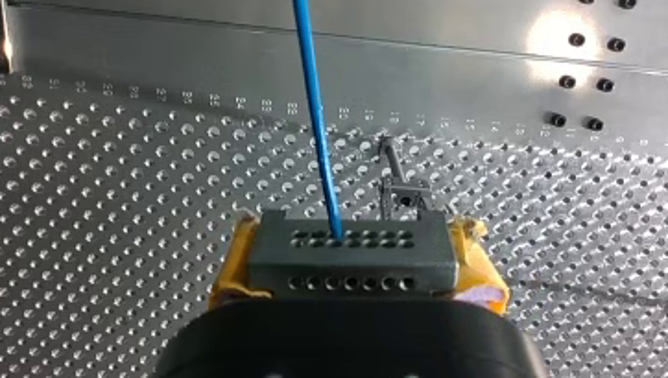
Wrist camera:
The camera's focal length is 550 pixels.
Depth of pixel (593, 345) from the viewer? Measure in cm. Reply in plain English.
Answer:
53.0 centimeters.
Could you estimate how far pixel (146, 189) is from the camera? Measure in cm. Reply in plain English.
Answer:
Maybe 48.0 centimeters.
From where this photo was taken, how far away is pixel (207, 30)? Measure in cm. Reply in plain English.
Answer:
Looks like 43.6 centimeters.
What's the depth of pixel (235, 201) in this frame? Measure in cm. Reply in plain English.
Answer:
The depth is 48.2 centimeters.
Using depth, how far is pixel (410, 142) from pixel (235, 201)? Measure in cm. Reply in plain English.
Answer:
Approximately 15.8 centimeters.
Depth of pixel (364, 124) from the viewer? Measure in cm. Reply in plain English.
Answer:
46.0 centimeters from the camera.
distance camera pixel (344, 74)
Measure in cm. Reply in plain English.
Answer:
Roughly 44.4 centimeters.
